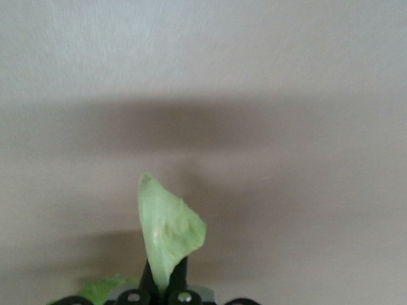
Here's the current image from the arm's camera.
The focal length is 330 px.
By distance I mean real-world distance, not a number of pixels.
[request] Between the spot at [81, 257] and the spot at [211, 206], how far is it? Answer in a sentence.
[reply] Between the spot at [211, 206] and the spot at [81, 257], the distance is 8 cm.
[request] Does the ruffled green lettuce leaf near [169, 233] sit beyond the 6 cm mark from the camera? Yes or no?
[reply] yes
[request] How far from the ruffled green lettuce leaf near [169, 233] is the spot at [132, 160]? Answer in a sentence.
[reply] The straight-line distance between the spot at [132, 160] and the ruffled green lettuce leaf near [169, 233] is 5 cm.
